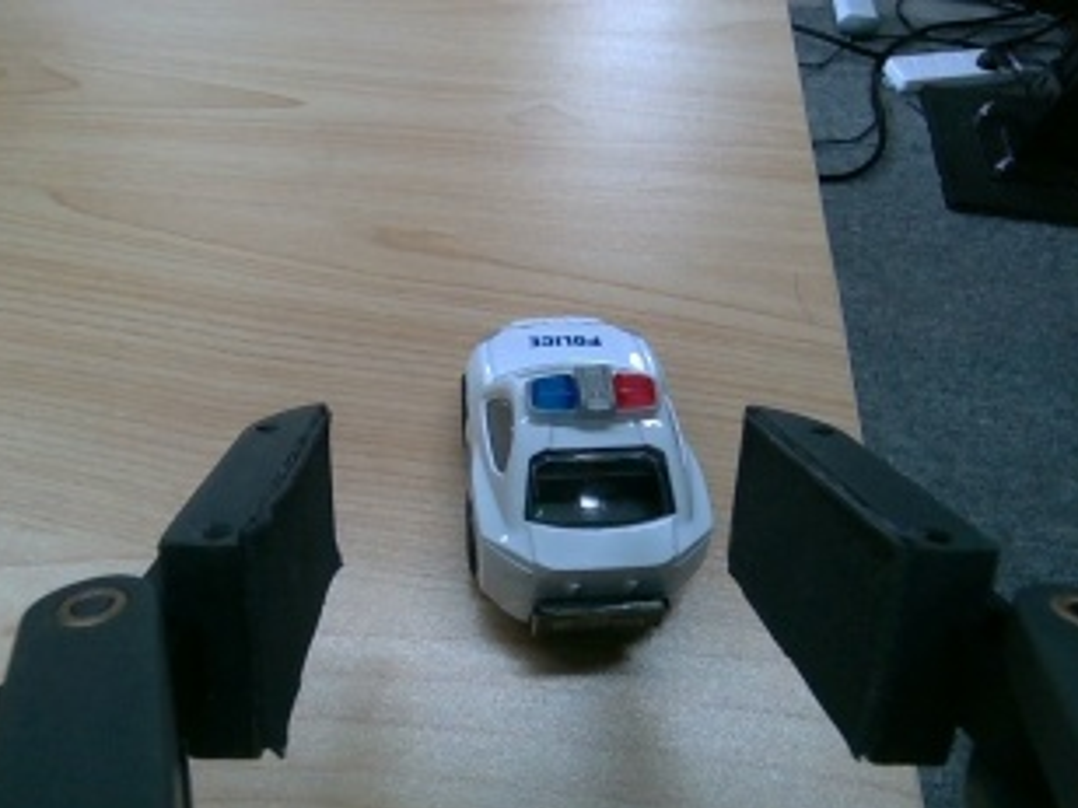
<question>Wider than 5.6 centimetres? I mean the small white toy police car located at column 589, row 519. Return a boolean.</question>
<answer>False</answer>
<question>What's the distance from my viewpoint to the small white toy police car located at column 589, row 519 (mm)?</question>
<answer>Roughly 125 millimetres from the viewpoint.</answer>
